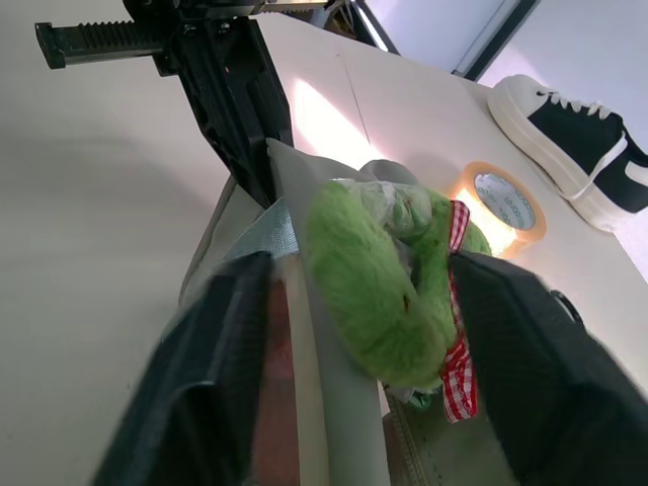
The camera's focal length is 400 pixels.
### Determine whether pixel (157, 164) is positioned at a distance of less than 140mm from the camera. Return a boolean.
false

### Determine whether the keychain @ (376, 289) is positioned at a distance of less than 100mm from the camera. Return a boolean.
true

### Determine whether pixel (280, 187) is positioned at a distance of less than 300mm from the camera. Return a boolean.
true

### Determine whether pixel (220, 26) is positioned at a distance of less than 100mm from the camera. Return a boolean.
false

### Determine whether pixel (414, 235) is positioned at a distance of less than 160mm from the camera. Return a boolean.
true

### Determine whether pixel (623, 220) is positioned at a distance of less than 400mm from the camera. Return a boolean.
false

